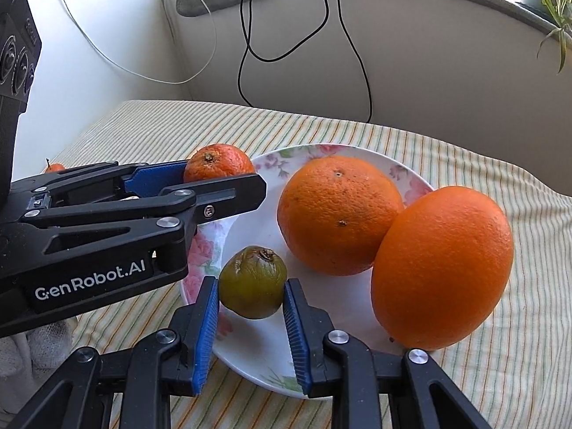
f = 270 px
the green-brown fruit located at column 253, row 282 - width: 3 cm
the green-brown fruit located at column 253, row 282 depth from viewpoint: 11 cm
